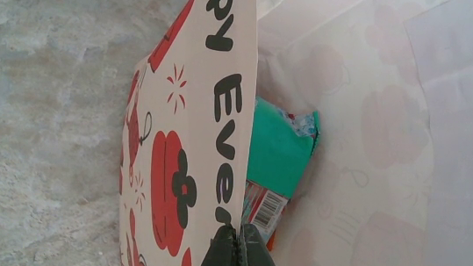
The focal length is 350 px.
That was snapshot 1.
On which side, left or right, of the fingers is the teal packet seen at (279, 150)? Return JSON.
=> {"estimate": "right"}
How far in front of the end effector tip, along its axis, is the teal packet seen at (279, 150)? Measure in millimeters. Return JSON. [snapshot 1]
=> {"estimate_mm": 163}
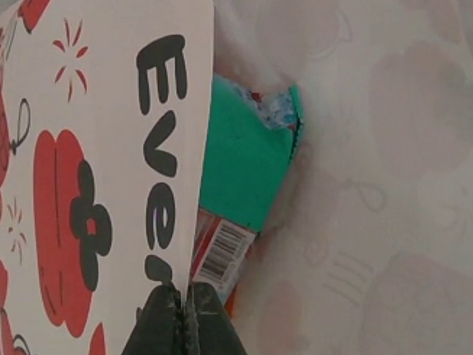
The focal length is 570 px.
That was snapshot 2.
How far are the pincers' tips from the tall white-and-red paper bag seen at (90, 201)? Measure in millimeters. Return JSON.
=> {"estimate_mm": 43}
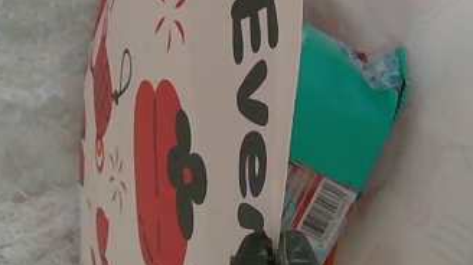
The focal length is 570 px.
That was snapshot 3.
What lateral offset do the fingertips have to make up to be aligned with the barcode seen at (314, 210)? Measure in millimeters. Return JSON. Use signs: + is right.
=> {"right_mm": 22}
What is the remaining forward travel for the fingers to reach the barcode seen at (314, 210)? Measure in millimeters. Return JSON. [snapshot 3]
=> {"estimate_mm": 142}
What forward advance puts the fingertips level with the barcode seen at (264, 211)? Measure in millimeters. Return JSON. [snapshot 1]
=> {"estimate_mm": 144}
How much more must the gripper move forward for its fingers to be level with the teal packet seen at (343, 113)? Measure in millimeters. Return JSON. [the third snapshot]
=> {"estimate_mm": 161}
